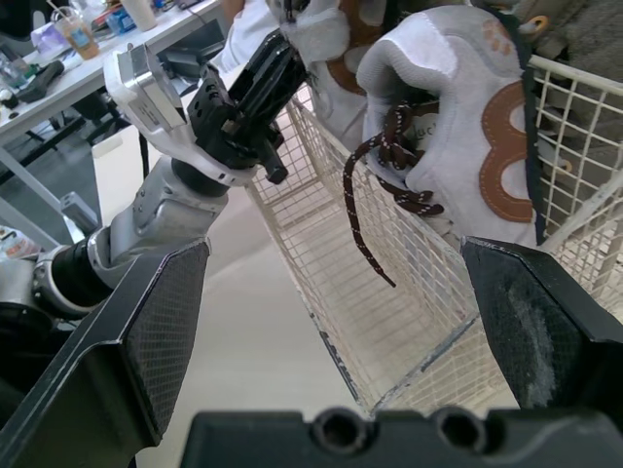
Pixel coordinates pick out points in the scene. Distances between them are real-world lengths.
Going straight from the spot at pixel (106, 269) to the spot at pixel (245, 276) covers 12.9 cm.
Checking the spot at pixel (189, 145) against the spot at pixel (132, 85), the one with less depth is the spot at pixel (132, 85).
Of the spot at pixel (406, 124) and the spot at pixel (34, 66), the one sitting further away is the spot at pixel (34, 66).
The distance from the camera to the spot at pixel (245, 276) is 38.7 cm.
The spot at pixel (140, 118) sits 21.4 cm from the camera.
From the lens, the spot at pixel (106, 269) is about 30.5 cm away.
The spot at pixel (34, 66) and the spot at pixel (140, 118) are 132.9 cm apart.
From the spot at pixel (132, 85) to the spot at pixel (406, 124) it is 14.8 cm.
